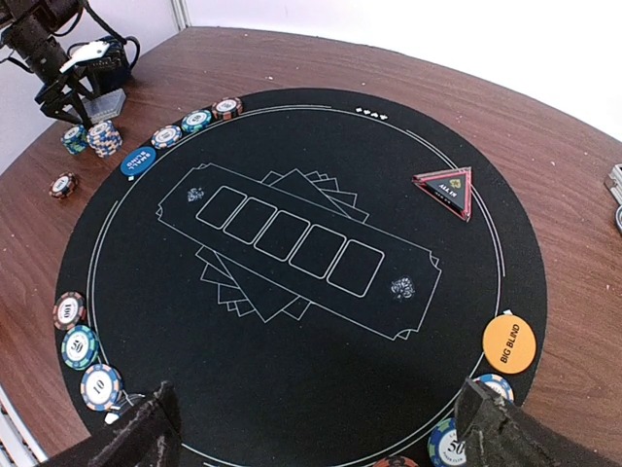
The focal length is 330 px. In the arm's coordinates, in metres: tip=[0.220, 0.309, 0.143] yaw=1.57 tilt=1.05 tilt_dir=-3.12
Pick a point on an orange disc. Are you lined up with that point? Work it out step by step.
Orange disc: at (508, 341)
Spot straight below the gripper: (330, 425)
Gap right in the image ≈ 0.141 m
Gap up in the image ≈ 0.047 m
Image right, in the arm's axes = (cos(yaw), sin(yaw)) = (cos(1.57), sin(1.57)) = (0.001, 1.000)
Image up, in the arm's axes = (-sin(yaw), cos(yaw)) = (-1.000, 0.001)
Move = gap right · image right + gap up · image up = 0.141 · (0.001, 1.000) + 0.047 · (-1.000, 0.001) = (-0.047, 0.141) m
Target = tip + move = (0.220, 0.309) + (-0.047, 0.141) = (0.173, 0.450) m
Distance to move = √((-0.047)² + 0.141²) = 0.149 m
Lined up (within 0.02 m)? 0.149 ≥ 0.02, so no
